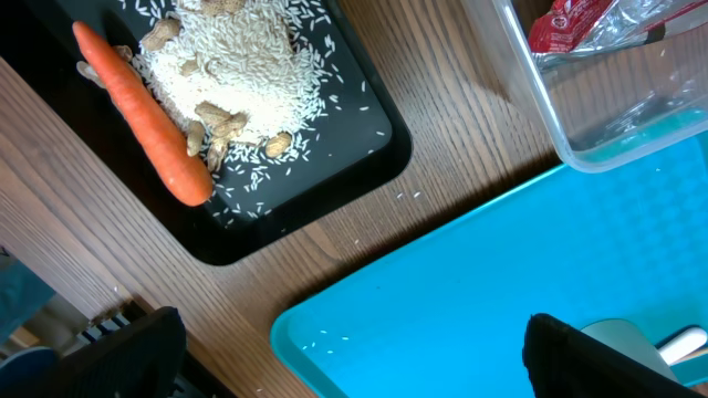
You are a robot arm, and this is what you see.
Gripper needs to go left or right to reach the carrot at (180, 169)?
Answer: left
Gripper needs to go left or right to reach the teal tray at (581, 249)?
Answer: right
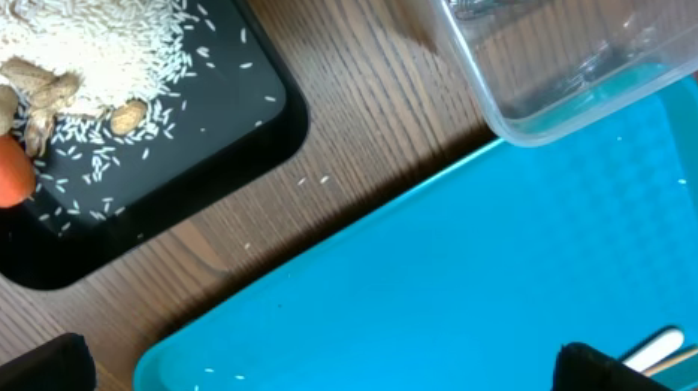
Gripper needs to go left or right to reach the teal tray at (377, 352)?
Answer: right
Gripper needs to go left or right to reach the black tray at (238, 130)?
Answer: left
